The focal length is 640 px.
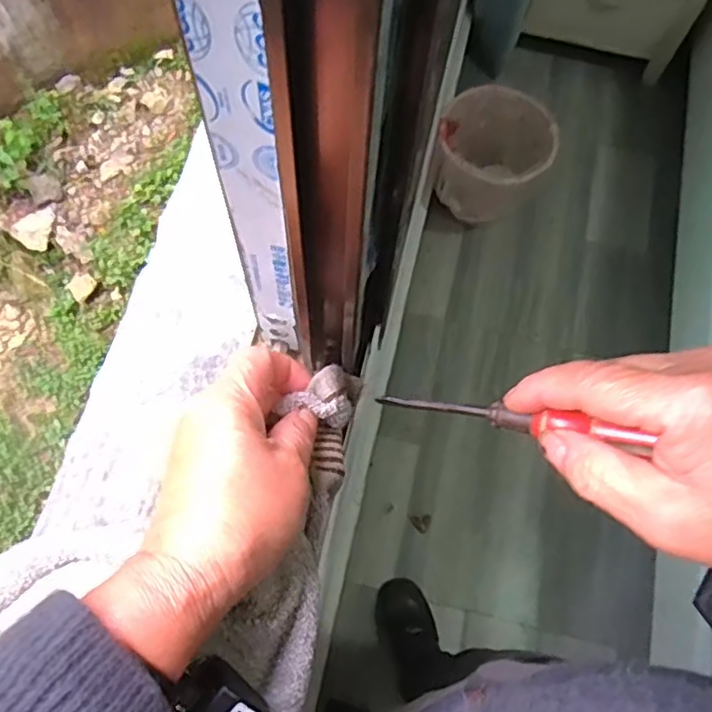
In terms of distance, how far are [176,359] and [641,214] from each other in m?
1.38

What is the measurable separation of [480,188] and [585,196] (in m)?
0.35

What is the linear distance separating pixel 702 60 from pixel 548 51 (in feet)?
1.16

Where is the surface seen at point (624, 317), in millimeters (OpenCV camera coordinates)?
(587, -84, 1395)

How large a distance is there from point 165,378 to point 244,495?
17.3cm

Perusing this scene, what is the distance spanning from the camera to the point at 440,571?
1.23m

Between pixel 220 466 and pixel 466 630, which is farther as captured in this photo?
pixel 466 630

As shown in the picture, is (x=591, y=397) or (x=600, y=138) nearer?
(x=591, y=397)

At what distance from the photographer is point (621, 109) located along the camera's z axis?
165.1cm

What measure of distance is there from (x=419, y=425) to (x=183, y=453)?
1.05m

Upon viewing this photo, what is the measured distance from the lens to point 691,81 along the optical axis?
1523 mm

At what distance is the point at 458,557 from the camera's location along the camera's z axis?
1234mm

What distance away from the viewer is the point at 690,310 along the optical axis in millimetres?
1238

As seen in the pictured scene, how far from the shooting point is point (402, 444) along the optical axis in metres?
1.29

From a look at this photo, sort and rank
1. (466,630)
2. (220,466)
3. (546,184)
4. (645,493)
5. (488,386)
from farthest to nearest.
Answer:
(546,184), (488,386), (466,630), (220,466), (645,493)

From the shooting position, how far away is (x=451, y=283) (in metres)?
1.41

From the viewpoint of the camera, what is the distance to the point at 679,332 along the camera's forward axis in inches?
48.99

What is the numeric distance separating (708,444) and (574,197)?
1.41m

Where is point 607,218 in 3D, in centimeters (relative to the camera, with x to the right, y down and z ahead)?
(59.3, -32.4, 150.6)

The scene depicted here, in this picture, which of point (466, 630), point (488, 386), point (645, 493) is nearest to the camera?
point (645, 493)

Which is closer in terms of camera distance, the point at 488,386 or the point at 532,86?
the point at 488,386

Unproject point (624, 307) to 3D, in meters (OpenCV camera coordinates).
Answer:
(0.595, -0.107, 1.414)

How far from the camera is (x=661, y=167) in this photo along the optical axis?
1.50m
